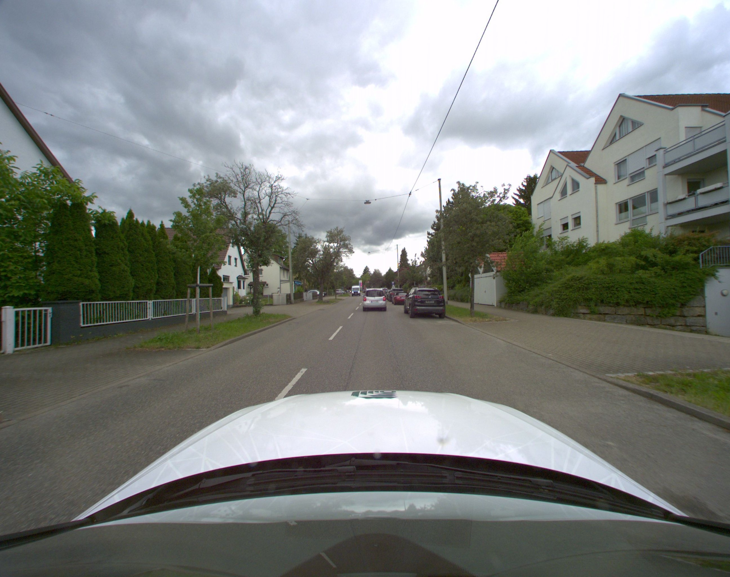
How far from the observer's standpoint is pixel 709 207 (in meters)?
12.5

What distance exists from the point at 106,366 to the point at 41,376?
92 cm

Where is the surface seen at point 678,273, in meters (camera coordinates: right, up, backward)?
(13.21, 0.58, -11.68)

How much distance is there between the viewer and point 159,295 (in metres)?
11.8

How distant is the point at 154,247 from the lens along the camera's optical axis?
39.5ft

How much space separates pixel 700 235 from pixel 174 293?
23.4 m

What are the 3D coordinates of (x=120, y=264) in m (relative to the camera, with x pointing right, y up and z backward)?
(-8.96, 0.80, -9.81)

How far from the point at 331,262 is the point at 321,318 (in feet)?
55.5

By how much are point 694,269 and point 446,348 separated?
12.7 metres

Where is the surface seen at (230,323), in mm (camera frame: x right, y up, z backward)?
(-5885, -1530, -11503)

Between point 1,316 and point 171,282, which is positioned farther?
point 171,282

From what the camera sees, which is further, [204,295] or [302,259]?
[302,259]

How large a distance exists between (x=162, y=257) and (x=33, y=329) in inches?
186

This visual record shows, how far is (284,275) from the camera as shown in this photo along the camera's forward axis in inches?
2106

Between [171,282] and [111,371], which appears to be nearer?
[111,371]

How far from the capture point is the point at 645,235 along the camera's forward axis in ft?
44.2

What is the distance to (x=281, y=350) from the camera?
24.0 feet

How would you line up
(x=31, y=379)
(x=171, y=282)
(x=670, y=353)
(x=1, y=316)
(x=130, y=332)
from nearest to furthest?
(x=31, y=379), (x=670, y=353), (x=1, y=316), (x=130, y=332), (x=171, y=282)

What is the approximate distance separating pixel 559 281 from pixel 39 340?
20.1 metres

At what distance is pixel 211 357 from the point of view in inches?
270

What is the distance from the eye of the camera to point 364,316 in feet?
49.5

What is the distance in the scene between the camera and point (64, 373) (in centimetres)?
546

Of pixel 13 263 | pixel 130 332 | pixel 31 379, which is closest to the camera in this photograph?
pixel 31 379
